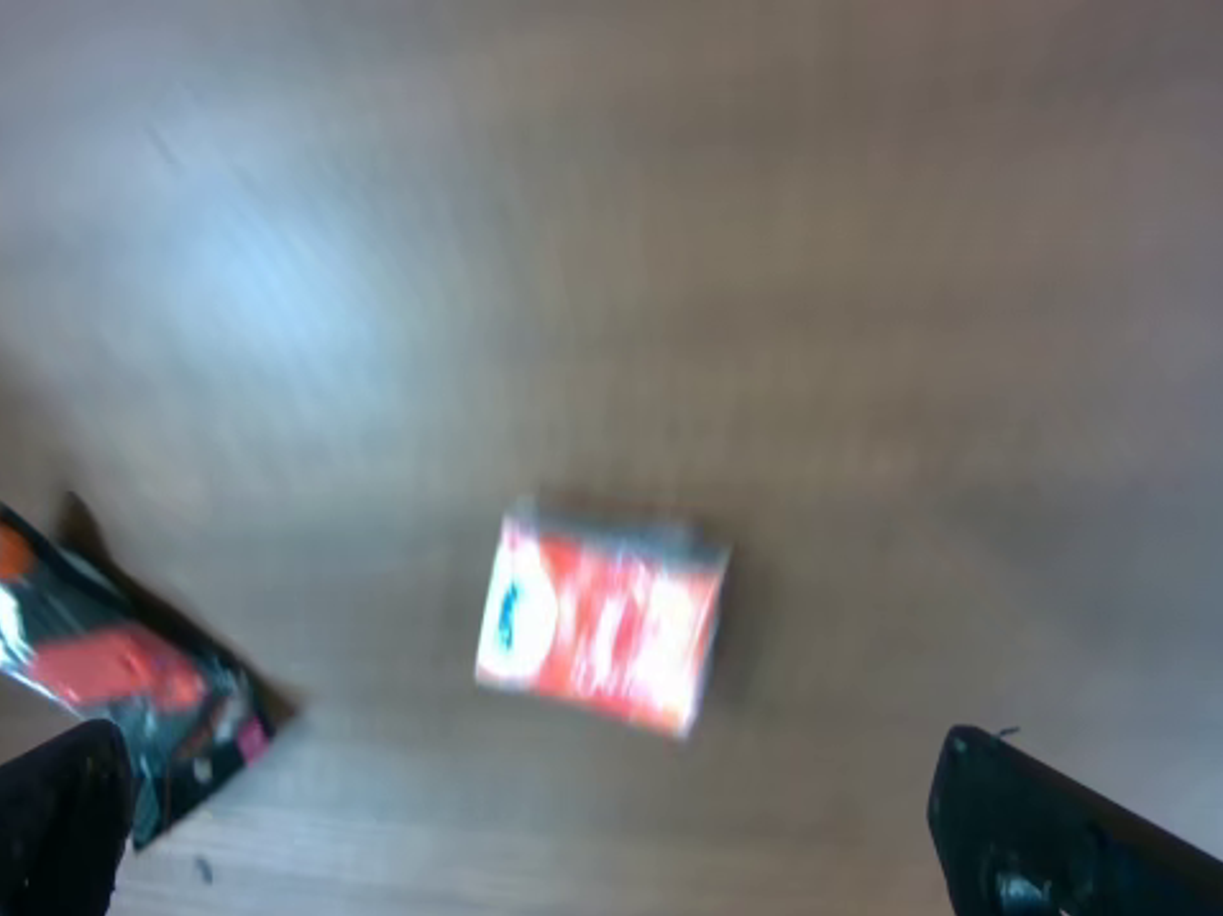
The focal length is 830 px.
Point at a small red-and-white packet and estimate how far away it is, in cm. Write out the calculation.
Pixel: (599, 615)
Edges: (490, 595), (709, 639)
Apparent span = √((709 − 490)² + (639 − 595)²) = 223 px
Actual span ≈ 6.8 cm
Distance = focal length × actual span / apparent span = 830 × 6.8 / 223 = 25.3 cm
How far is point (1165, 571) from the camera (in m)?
0.237
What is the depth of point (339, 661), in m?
0.316
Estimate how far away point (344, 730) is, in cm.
32.2
